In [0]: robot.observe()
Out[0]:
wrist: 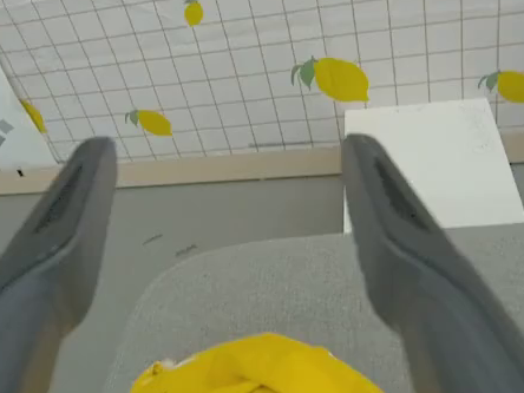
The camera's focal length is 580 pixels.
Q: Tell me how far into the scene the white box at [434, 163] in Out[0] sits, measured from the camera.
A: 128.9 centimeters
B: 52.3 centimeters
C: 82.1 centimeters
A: C
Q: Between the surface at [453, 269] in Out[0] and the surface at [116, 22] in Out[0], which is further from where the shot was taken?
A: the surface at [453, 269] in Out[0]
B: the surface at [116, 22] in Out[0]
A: B
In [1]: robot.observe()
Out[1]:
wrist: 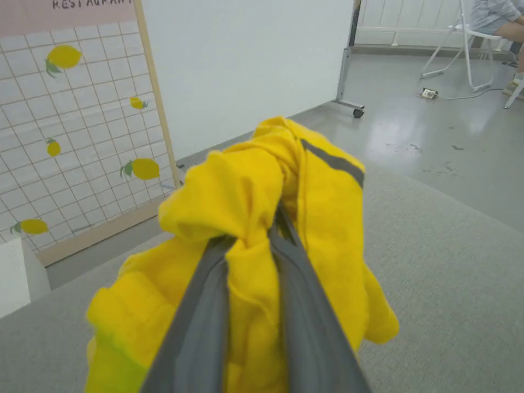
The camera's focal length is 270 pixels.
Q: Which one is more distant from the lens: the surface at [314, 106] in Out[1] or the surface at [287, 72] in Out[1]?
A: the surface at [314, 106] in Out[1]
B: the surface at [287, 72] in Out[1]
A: A
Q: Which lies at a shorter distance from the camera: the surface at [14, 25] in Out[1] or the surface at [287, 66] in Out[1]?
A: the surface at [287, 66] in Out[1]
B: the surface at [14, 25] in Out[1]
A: B
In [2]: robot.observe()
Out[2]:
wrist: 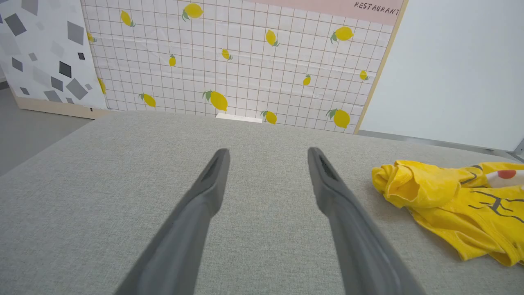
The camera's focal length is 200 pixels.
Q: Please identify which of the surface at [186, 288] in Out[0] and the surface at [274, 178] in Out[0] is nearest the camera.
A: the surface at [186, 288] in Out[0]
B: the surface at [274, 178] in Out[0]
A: A
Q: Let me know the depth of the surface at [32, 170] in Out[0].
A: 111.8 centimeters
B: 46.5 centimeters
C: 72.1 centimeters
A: A
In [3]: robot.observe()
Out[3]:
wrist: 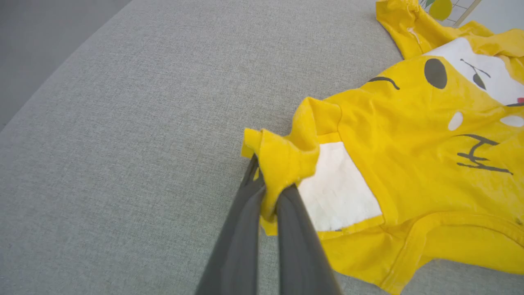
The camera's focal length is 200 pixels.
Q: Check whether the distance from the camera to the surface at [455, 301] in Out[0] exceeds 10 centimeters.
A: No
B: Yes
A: A
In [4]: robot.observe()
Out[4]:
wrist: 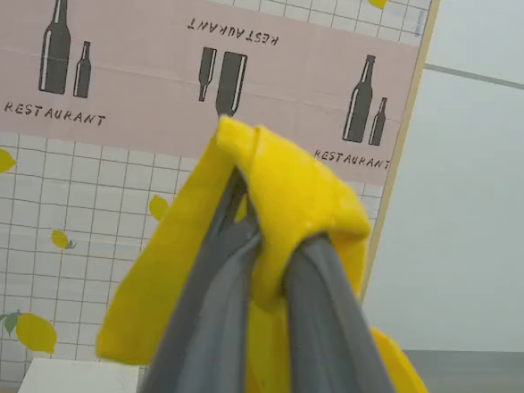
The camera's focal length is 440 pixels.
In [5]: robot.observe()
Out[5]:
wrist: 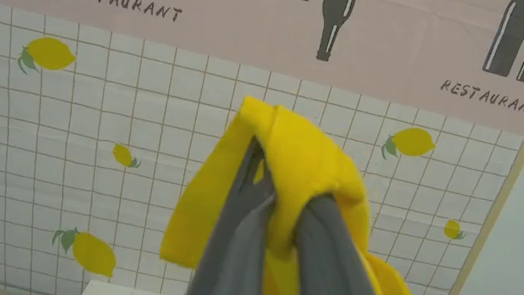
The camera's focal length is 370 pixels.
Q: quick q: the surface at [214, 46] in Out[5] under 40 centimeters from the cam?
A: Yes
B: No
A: B
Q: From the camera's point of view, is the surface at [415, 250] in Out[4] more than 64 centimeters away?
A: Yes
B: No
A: A
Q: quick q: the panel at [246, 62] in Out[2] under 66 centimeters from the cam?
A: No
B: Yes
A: A
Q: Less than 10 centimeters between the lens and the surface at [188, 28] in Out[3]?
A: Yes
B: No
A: B
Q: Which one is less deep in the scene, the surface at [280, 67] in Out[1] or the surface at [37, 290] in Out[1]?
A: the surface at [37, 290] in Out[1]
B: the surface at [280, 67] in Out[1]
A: A
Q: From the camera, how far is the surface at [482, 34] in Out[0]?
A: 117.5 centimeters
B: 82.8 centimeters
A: B
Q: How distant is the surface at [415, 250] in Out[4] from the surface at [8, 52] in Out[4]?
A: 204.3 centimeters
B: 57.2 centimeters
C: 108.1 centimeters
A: C
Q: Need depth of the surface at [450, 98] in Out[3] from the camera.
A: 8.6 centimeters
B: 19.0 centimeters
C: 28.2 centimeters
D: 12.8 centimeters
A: B
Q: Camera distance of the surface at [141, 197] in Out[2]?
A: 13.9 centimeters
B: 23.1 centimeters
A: B
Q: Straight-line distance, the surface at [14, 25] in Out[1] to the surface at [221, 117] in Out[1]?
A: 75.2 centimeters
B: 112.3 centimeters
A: A
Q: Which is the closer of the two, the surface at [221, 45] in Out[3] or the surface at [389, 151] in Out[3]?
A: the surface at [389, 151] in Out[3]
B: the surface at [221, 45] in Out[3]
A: A
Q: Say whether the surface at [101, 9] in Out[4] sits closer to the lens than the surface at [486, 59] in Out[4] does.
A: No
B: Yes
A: B
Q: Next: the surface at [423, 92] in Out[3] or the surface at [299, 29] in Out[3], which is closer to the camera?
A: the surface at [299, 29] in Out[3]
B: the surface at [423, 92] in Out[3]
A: B
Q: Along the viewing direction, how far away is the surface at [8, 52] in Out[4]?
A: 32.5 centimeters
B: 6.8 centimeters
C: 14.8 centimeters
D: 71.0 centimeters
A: D
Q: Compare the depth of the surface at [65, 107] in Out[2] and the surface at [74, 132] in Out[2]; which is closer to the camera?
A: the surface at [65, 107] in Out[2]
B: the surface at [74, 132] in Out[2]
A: B
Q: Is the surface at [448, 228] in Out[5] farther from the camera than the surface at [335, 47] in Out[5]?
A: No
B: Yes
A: B
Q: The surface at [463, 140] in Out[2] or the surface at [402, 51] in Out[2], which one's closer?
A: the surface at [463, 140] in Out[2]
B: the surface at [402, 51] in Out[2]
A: B
